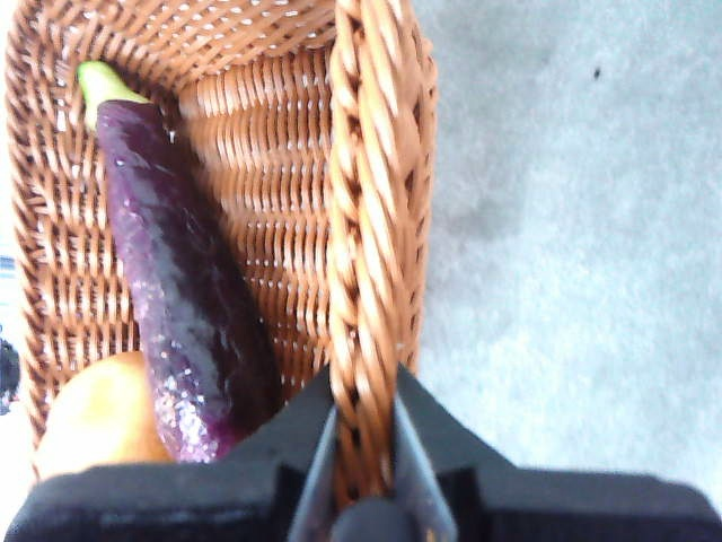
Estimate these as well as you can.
how far apart the eggplant at (182, 294) and the spot at (472, 279)
Give it in mm. 133mm
Of the two, the eggplant at (182, 294) and the spot at (430, 358), which one is farther back? the spot at (430, 358)
What depth does the camera see the spot at (128, 446) at? Give it in mm. 157mm
Give me the depth of the spot at (152, 324). Give it in mm. 164mm
Which object has the greater depth, the spot at (236, 68) or the spot at (472, 279)? the spot at (472, 279)
Along the viewing direction, how far away is the spot at (353, 238)? Give it in mm. 101mm
